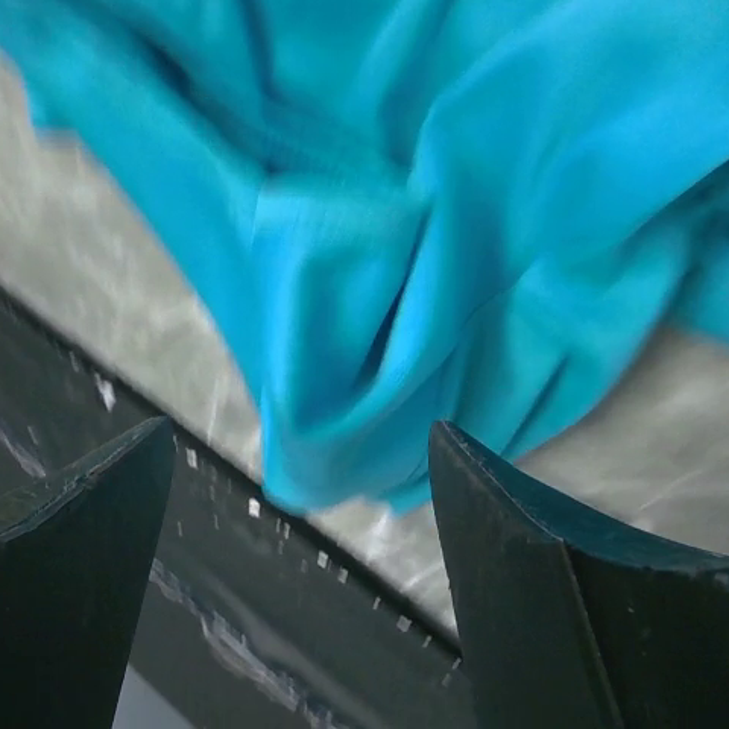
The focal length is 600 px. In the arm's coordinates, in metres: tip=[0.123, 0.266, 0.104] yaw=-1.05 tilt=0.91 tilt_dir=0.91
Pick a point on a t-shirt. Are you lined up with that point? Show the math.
T-shirt: pixel (429, 228)
Where the gripper would land, going straight down: (316, 428)
Offset right in the image: about 0.022 m
Offset up in the image: about 0.056 m
Image right, in the arm's axes = (cos(yaw), sin(yaw)) = (cos(-1.05), sin(-1.05)) = (0.498, -0.867)
Image up, in the arm's axes = (-sin(yaw), cos(yaw)) = (0.867, 0.498)
Move = offset right * image right + offset up * image up = 0.022 * (0.498, -0.867) + 0.056 * (0.867, 0.498) = (0.060, 0.009) m
Target = tip + move = (0.123, 0.266) + (0.060, 0.009) = (0.183, 0.275) m
Distance to move = sqrt(0.060^2 + 0.009^2) = 0.061 m
Lined up (within 0.02 m)? 0.061 >= 0.02, so no
